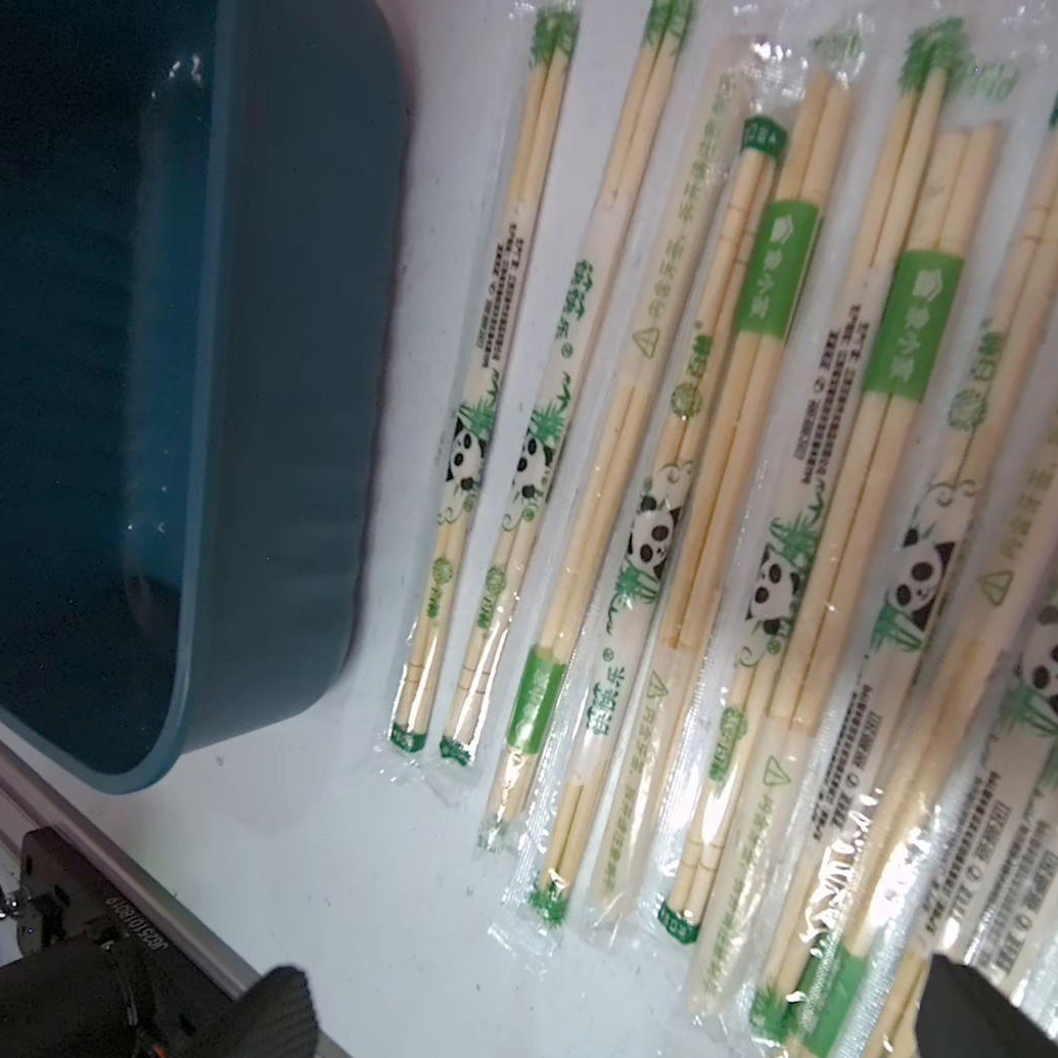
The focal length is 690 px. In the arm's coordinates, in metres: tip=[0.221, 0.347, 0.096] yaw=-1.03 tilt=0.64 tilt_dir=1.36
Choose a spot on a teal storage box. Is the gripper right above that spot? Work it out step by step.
Teal storage box: at (171, 146)
Spot straight below the gripper: (798, 825)
Error right in the picture ≈ -0.244 m
Error up in the picture ≈ 0.211 m
Picture right, in the arm's axes = (cos(yaw), sin(yaw)) = (cos(-1.03), sin(-1.03)) = (0.515, -0.857)
Picture up, in the arm's axes = (-sin(yaw), cos(yaw)) = (0.857, 0.515)
Move = error right · picture right + error up · picture up = -0.244 · (0.515, -0.857) + 0.211 · (0.857, 0.515) = (0.055, 0.318) m
New position = tip + move = (0.221, 0.347) + (0.055, 0.318) = (0.276, 0.665) m
Length of the move = √(0.055² + 0.318²) = 0.323 m
Lined up (within 0.02 m)? 0.323 ≥ 0.02, so no
